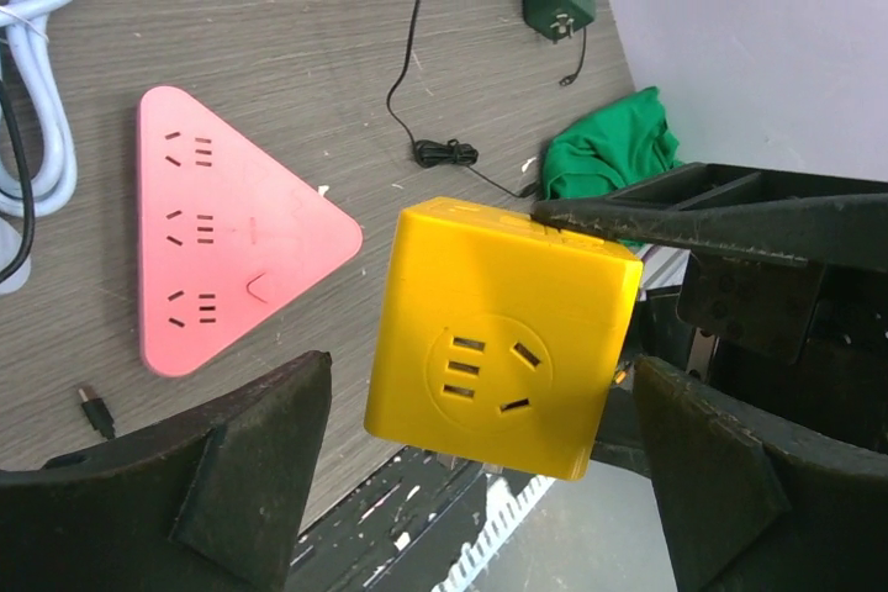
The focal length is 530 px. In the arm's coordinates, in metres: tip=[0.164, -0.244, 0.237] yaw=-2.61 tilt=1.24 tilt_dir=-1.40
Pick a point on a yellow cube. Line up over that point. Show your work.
Yellow cube: pixel (509, 295)
Spot straight below the gripper: (480, 363)
Offset right in the picture ≈ -0.017 m, ignoring height (the point only appears right of the landing spot because of the viewpoint)
Offset up in the picture ≈ 0.012 m
Picture right, in the arm's axes = (cos(yaw), sin(yaw)) = (cos(-2.61), sin(-2.61)) = (-0.862, -0.507)
Picture up, in the arm's axes = (-sin(yaw), cos(yaw)) = (0.507, -0.862)
Move = offset right × picture right + offset up × picture up = -0.017 × (-0.862, -0.507) + 0.012 × (0.507, -0.862) = (0.021, -0.002) m
New position = tip + move = (0.164, -0.244) + (0.021, -0.002) = (0.185, -0.246) m
Distance to move = √(0.021² + (-0.002)²) = 0.021 m
Lined up before moving (within 0.02 m)? 0.021 ≥ 0.02, so no
